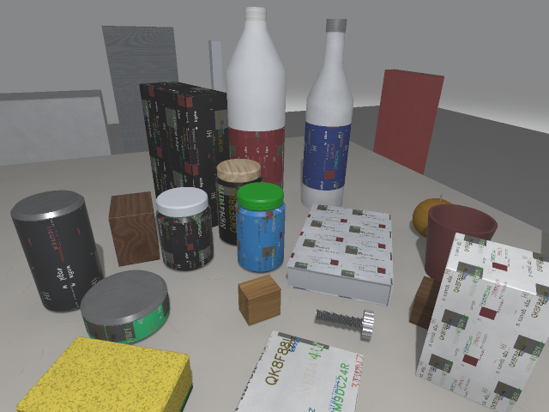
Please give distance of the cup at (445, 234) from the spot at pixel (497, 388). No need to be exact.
From the cup at (445, 234) to the spot at pixel (497, 388) it is 170 mm.
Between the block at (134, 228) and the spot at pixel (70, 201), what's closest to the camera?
The nearer to the camera, of the block at (134, 228) and the spot at pixel (70, 201), is the spot at pixel (70, 201).
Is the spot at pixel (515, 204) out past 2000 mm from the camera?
yes
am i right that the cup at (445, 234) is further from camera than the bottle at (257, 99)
no
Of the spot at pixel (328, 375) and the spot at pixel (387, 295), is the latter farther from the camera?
yes
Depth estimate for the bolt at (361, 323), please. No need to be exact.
Seen from the camera, the bolt at (361, 323) lies at a depth of 357 mm.
